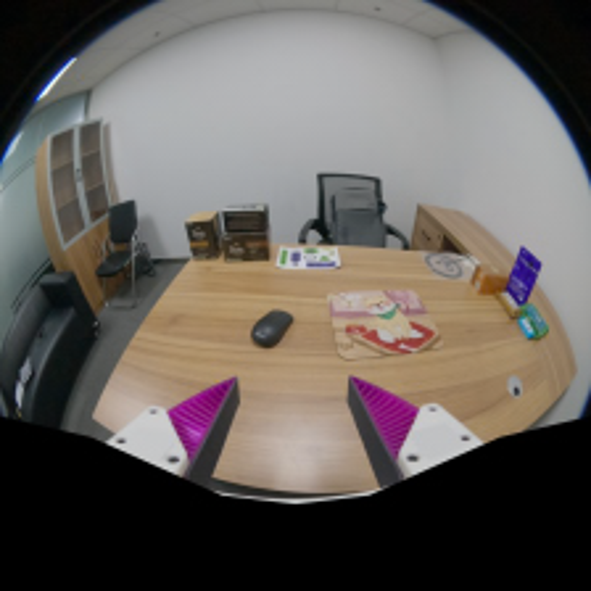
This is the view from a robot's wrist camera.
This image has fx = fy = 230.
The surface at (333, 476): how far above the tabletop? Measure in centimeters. Its height is 0.0 centimetres.
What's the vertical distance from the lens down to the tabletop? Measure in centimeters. It's 37.6 centimetres up.
